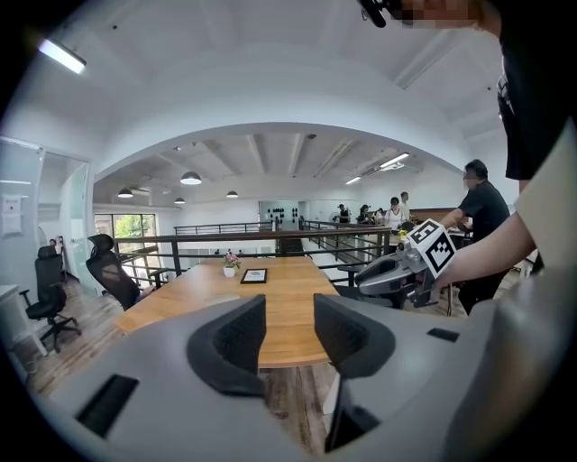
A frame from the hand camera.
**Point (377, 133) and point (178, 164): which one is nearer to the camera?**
point (377, 133)

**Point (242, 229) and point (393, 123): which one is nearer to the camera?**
point (393, 123)

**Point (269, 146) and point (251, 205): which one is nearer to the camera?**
point (269, 146)

